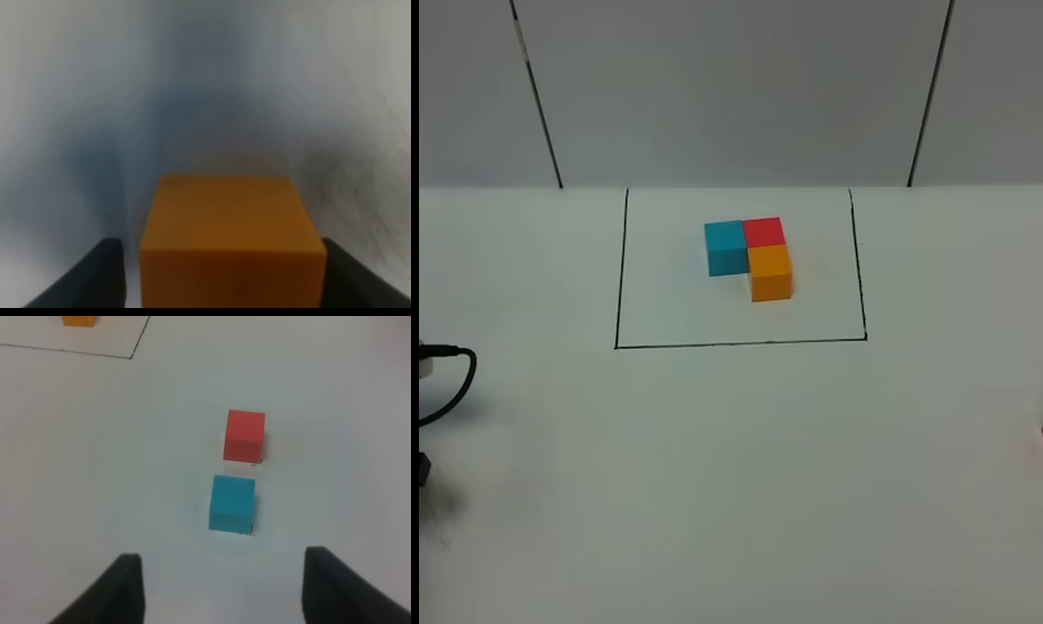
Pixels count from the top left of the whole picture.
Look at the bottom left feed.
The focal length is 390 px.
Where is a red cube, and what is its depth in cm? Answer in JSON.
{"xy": [244, 436], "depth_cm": 41.0}
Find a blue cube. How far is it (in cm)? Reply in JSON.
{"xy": [231, 503], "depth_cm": 36.8}
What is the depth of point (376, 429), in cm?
47.8
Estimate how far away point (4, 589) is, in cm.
35.7
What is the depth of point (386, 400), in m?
0.51
